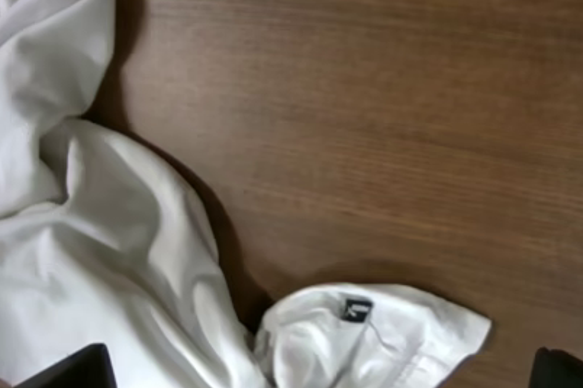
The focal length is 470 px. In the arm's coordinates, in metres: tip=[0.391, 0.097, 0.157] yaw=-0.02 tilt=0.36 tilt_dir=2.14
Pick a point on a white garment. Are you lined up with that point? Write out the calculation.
White garment: at (44, 249)
Spot straight below the gripper: (396, 222)
Offset right in the picture ≈ -0.194 m
Offset up in the picture ≈ -0.019 m
Picture right, in the arm's axes = (cos(yaw), sin(yaw)) = (cos(-0.02), sin(-0.02)) = (1.000, -0.020)
Picture up, in the arm's axes = (-sin(yaw), cos(yaw)) = (0.020, 1.000)
Move = offset right × picture right + offset up × picture up = -0.194 × (1.000, -0.020) + (-0.019) × (0.020, 1.000) = (-0.194, -0.015) m
Goal = tip + move = (0.391, 0.097) + (-0.194, -0.015) = (0.197, 0.082) m
Length of the move = √((-0.194)² + (-0.015)²) = 0.195 m
Lined up (within 0.02 m)? 0.195 ≥ 0.02, so no
